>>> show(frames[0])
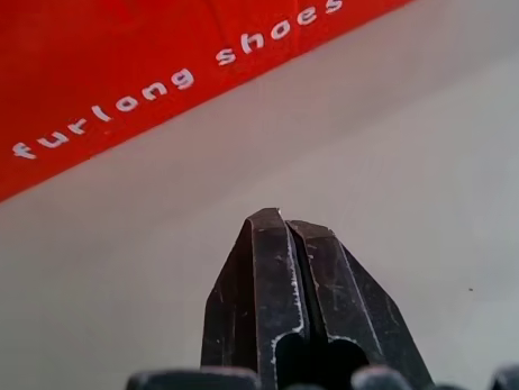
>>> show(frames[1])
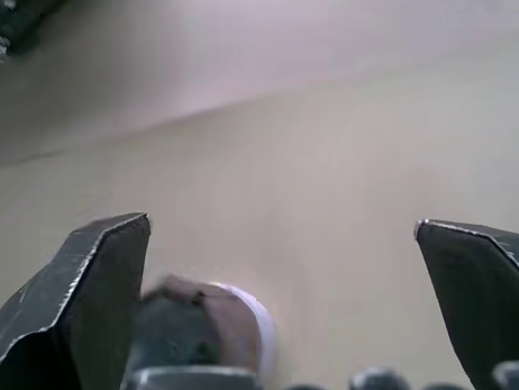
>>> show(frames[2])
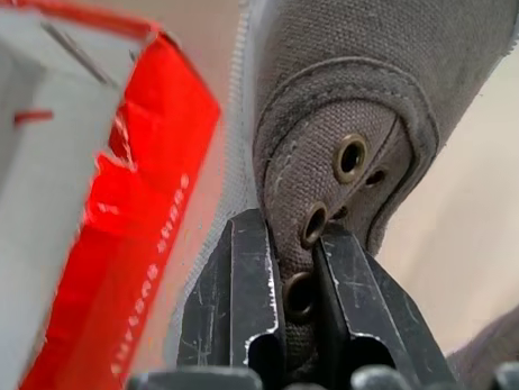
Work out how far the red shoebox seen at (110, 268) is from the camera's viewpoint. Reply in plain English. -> The range from the camera to the red shoebox seen at (110, 268) is 18 centimetres.
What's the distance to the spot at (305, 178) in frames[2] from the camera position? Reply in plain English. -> The distance from the camera to the spot at (305, 178) in frames[2] is 8 centimetres.
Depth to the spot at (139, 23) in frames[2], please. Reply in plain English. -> The camera depth at the spot at (139, 23) in frames[2] is 18 centimetres.
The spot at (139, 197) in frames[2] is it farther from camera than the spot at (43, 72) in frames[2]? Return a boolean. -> False
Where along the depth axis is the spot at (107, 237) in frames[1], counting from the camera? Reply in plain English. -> The distance from the camera to the spot at (107, 237) in frames[1] is 8 centimetres.
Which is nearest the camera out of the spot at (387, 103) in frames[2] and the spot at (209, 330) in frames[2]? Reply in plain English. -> Checking the spot at (387, 103) in frames[2] against the spot at (209, 330) in frames[2], the one with less depth is the spot at (209, 330) in frames[2].
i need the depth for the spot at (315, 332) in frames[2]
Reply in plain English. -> The camera's distance to the spot at (315, 332) in frames[2] comes out to 7 centimetres.
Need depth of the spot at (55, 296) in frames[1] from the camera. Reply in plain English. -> The depth of the spot at (55, 296) in frames[1] is 6 centimetres.
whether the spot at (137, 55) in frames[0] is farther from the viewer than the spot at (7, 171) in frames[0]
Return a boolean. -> False
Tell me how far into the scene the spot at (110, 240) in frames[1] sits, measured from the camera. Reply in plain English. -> The depth of the spot at (110, 240) in frames[1] is 8 centimetres.
